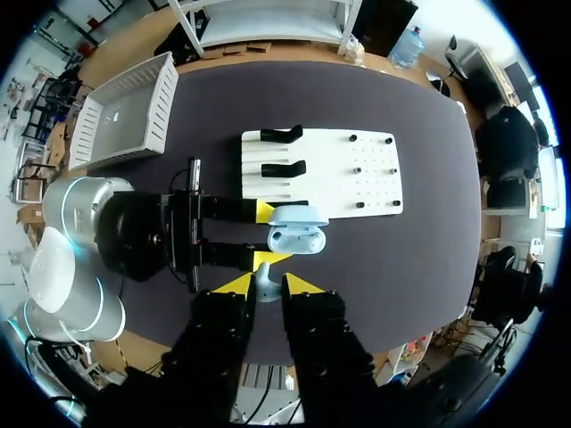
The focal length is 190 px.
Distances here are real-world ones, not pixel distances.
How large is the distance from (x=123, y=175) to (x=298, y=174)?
0.386 m

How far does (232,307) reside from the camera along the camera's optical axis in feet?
0.229

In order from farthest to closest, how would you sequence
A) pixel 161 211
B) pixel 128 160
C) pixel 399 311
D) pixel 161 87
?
pixel 128 160, pixel 399 311, pixel 161 87, pixel 161 211

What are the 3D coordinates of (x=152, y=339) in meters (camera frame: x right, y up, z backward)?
(-0.316, -0.339, -0.320)

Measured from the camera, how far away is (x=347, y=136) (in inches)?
12.14

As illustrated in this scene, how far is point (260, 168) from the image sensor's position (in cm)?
31.1

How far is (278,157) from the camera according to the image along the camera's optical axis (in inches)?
12.22

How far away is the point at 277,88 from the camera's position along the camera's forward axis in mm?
321

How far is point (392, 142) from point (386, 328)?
400mm

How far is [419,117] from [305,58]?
1.192 meters

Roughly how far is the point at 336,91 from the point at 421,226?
0.330m

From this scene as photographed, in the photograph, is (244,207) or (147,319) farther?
(147,319)

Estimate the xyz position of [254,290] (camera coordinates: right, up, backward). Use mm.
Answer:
(-11, -45, -97)

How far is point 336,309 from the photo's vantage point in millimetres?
70

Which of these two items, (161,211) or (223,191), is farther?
(223,191)

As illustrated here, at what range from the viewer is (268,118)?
32.0cm

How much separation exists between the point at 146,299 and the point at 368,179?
1.713 ft

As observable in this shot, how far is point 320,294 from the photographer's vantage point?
0.265 feet

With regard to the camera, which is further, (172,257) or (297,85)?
(297,85)

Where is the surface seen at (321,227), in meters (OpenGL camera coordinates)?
(0.079, -0.033, -0.311)

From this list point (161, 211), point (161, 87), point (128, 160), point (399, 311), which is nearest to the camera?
point (161, 211)

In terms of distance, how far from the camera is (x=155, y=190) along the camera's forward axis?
323 mm

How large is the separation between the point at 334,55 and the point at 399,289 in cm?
158.1
